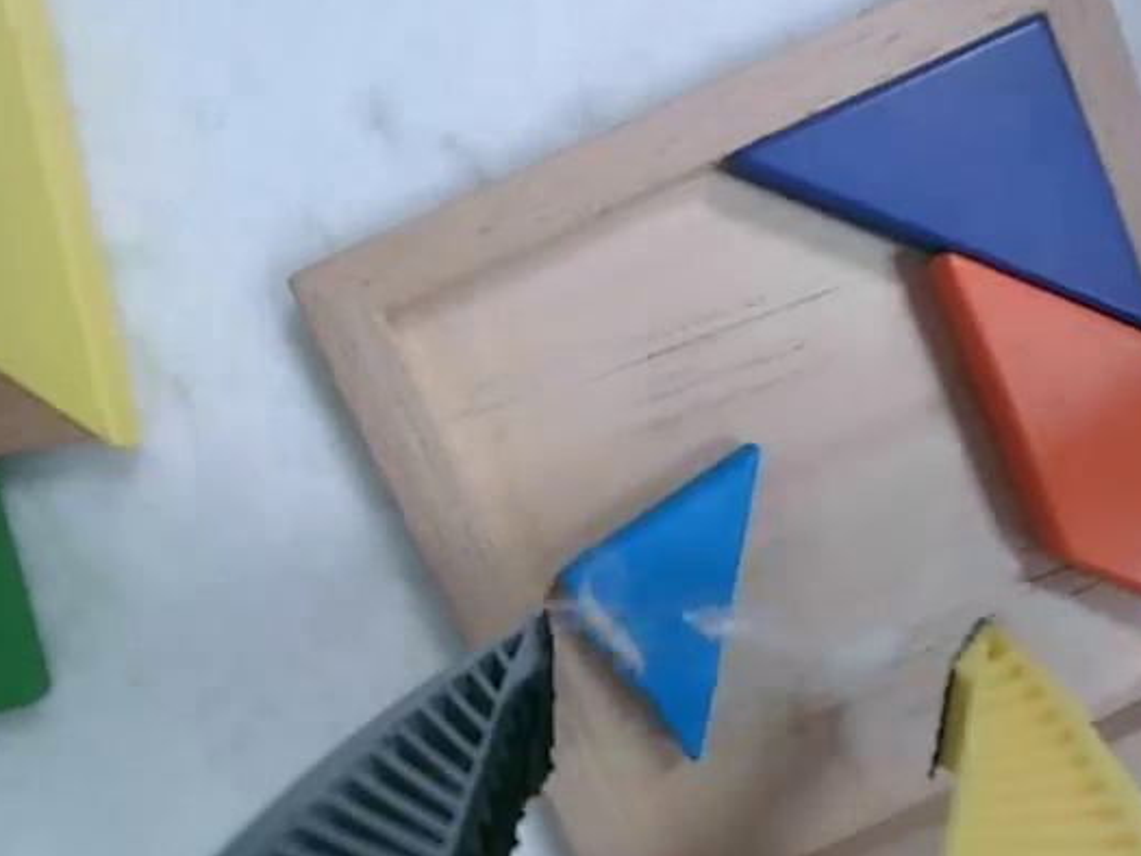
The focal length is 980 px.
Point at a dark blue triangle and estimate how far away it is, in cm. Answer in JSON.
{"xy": [644, 592], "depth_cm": 14.5}
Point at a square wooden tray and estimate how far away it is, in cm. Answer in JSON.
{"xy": [548, 348], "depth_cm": 14.5}
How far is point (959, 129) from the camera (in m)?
0.137
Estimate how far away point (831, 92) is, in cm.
13.6
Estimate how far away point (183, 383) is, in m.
0.145
